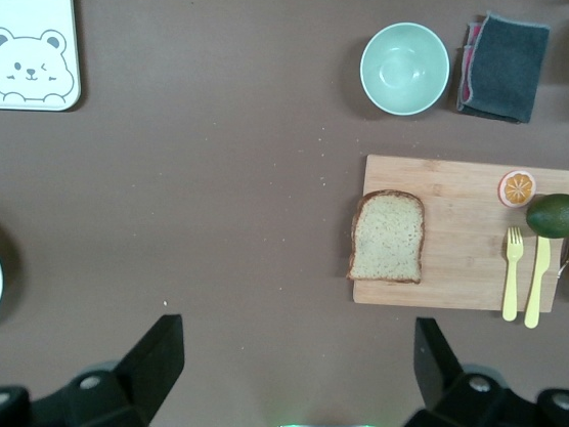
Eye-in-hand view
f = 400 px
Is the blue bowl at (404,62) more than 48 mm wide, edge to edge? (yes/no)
Yes.
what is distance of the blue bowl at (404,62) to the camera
About 56.4 cm.
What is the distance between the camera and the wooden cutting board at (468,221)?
Its depth is about 61.6 cm.
